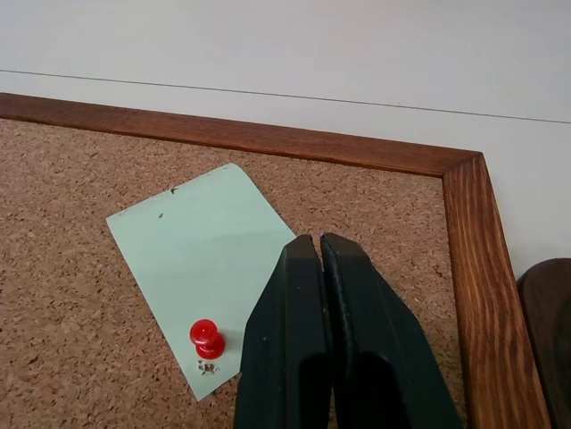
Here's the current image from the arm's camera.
Would the green note seen at (201, 269) be more than 7 centimetres from the camera in this shot? Write 1 for yes and 0 for no.
=> 1
Is the separation between the red pushpin seen at (207, 338) and the camera under 4 centimetres? Write 1 for yes and 0 for no.
=> 0
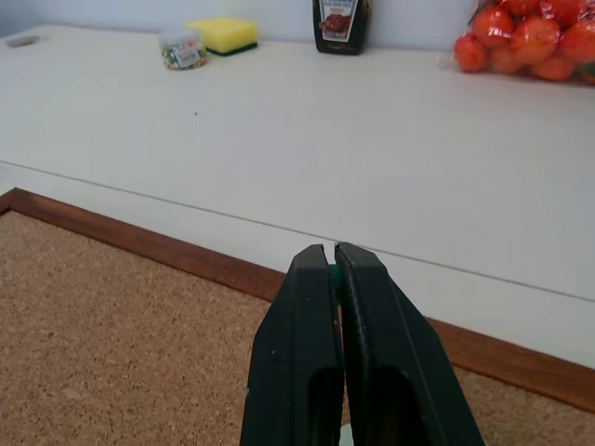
Would the surface at (228, 69) be more than 100 centimetres from the camera in this shot? Write 1 for yes and 0 for no.
=> 0
Is the separation between the surface at (310, 25) and the camera under 100 centimetres? Write 1 for yes and 0 for no.
=> 1
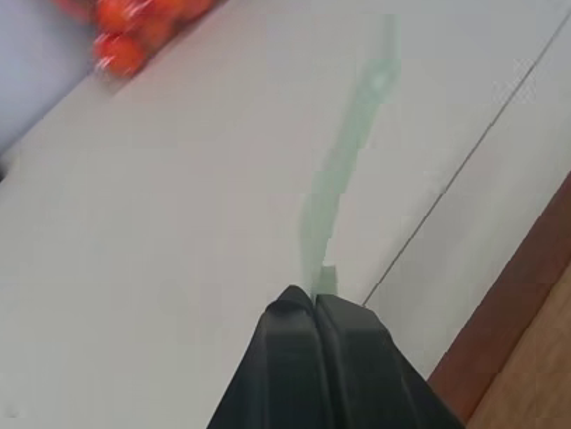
Would the surface at (449, 334) be more than 10 centimetres from the camera in this shot? Write 1 for yes and 0 for no.
=> 1
Is the separation between the surface at (407, 210) and the camera under 10 centimetres? Write 1 for yes and 0 for no.
=> 0
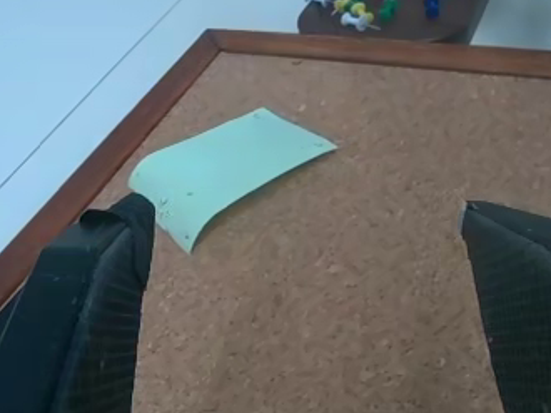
Would the green note seen at (227, 169) be more than 20 centimetres from the camera in this shot? Write 1 for yes and 0 for no.
=> 1
Is the separation between the surface at (247, 346) and the camera under 9.9 centimetres? Write 1 for yes and 0 for no.
=> 0
